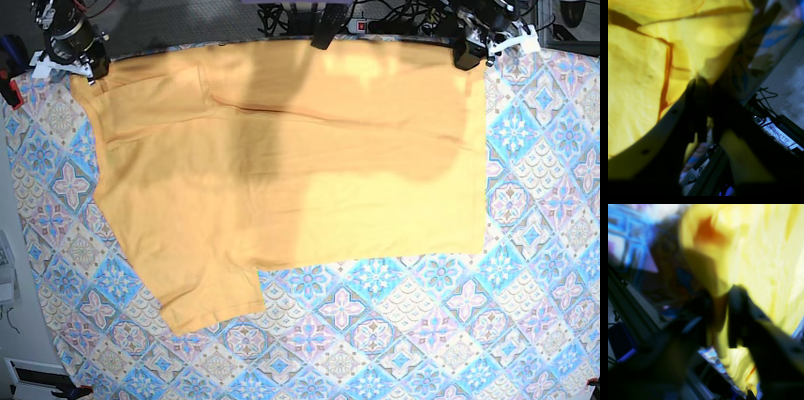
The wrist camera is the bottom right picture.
what depth is the surface at (781, 349) at
Answer:
roughly 59 mm
What's the range from the camera to the surface at (650, 356)?
Answer:
roughly 64 mm
The surface at (676, 349) and the surface at (740, 334): which is further from the camera?
Answer:
the surface at (740, 334)
Camera distance of the surface at (680, 346)?
Answer:
roughly 77 mm
How far is the surface at (667, 349) from where the picture was taken?
Answer:
roughly 68 mm
